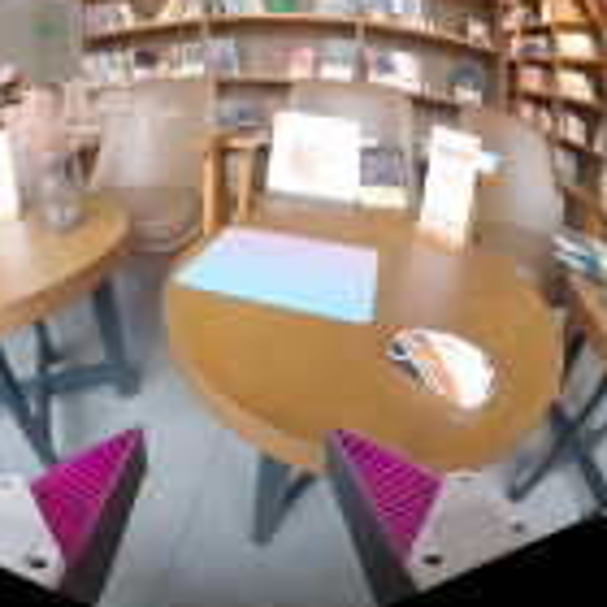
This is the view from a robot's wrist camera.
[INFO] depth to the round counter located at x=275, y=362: 1.3 feet.
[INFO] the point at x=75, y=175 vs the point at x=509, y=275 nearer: The point at x=509, y=275.
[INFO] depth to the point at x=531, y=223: 3.9 feet.
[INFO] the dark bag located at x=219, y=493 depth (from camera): No dark bag in this image.
